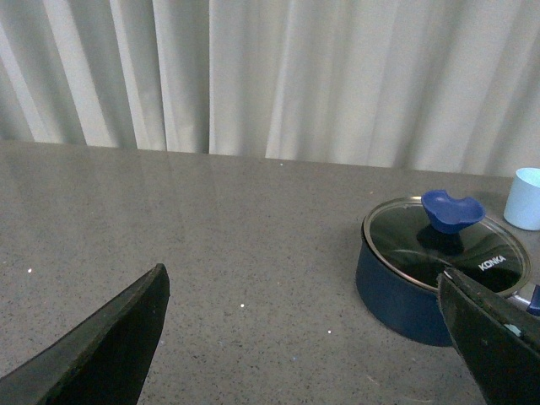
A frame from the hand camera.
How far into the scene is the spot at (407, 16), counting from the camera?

approx. 55.7 cm

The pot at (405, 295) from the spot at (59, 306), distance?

approx. 38.4 cm

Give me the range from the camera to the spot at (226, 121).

approx. 70.3 cm

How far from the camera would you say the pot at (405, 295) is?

approx. 32.9 cm

